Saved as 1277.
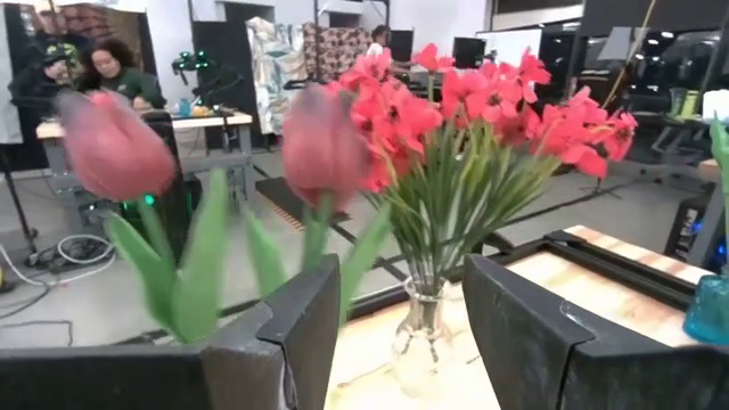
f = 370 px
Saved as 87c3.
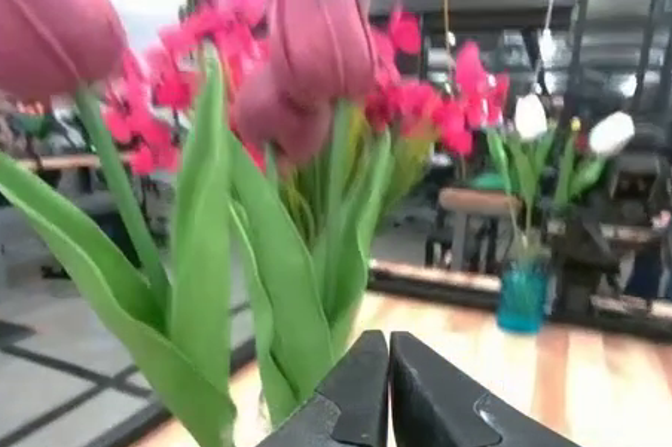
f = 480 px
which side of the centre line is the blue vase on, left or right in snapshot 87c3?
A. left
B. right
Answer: B
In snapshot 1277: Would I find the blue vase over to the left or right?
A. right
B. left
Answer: A
